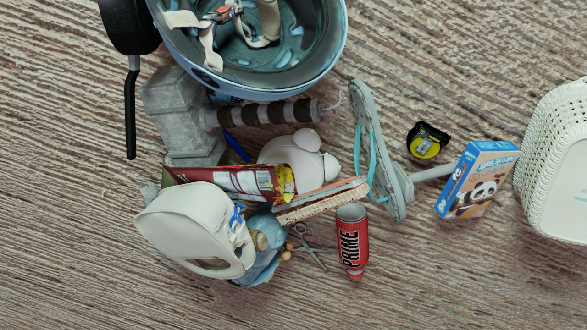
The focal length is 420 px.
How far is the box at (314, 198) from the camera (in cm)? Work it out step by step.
Edge pixels: (275, 216), (367, 183)
True size across the line of sight ~ 16.6 cm
Apparent size = sqrt((367 - 275)**2 + (216 - 183)**2) = 98 px
Distance from the camera = focal length * true size / apparent size = 420 * 16.6 / 98 = 71.1 cm
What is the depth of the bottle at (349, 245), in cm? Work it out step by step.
Edge pixels: (350, 202), (356, 279)
True size across the line of sight ~ 15.7 cm
Apparent size = sqrt((356 - 350)**2 + (279 - 202)**2) = 77 px
Distance from the camera = focal length * true size / apparent size = 420 * 15.7 / 77 = 85.6 cm
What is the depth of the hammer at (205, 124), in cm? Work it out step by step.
Edge pixels: (138, 92), (320, 120)
True size across the line of sight ~ 30.0 cm
Apparent size = sqrt((320 - 138)**2 + (120 - 92)**2) = 184 px
Distance from the camera = focal length * true size / apparent size = 420 * 30.0 / 184 = 68.5 cm
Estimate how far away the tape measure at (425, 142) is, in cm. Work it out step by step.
Edge pixels: (408, 133), (440, 150)
True size across the line of sight ~ 6.3 cm
Apparent size = sqrt((440 - 408)**2 + (150 - 133)**2) = 36 px
Distance from the camera = focal length * true size / apparent size = 420 * 6.3 / 36 = 73.5 cm
